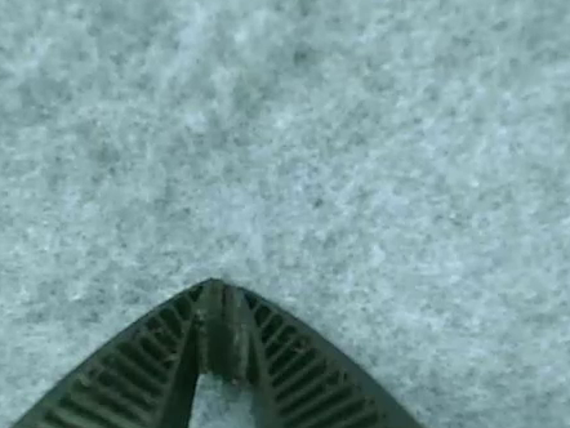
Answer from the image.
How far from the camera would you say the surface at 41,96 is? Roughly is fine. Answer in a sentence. The surface at 41,96 sits 10 cm from the camera.
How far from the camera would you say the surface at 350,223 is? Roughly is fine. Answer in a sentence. The surface at 350,223 sits 11 cm from the camera.
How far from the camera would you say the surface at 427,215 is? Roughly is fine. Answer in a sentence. The surface at 427,215 sits 11 cm from the camera.
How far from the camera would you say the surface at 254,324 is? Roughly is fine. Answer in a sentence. The surface at 254,324 sits 10 cm from the camera.
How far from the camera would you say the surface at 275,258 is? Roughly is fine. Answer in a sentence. The surface at 275,258 sits 11 cm from the camera.
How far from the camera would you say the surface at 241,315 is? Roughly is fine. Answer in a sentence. The surface at 241,315 sits 11 cm from the camera.
